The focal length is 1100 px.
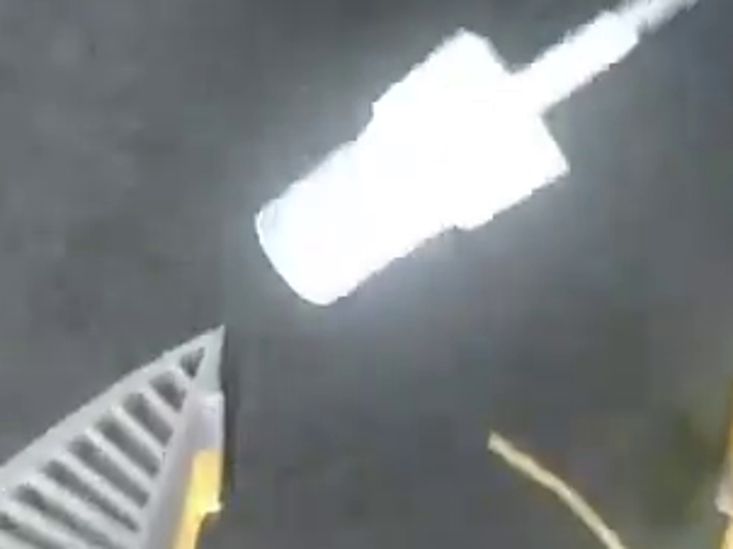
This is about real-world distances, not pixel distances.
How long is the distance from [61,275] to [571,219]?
0.261 feet

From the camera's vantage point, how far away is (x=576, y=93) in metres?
0.16

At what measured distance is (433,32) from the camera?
152mm

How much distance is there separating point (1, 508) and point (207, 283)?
78mm

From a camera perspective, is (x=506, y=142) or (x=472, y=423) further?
(x=472, y=423)

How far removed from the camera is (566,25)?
15.4 centimetres

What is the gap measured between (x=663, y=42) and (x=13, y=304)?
0.346 feet

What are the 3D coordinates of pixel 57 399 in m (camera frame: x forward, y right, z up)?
(0.183, -0.051, -0.020)

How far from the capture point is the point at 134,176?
0.16m

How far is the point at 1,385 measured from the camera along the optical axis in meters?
0.18

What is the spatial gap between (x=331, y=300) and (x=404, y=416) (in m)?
0.03

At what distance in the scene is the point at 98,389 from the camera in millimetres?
182

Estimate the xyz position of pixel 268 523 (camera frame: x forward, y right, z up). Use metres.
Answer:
(0.206, -0.018, -0.046)

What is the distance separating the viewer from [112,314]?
17.4 centimetres

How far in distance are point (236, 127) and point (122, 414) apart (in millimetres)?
57

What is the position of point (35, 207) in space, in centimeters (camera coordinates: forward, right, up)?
(16.1, -4.9, 1.0)

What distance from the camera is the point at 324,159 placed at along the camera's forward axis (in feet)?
0.53

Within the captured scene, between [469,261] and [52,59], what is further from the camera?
[469,261]

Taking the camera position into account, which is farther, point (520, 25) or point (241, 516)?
point (241, 516)

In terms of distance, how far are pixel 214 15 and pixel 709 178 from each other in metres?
0.08

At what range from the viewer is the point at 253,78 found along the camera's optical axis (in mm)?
153
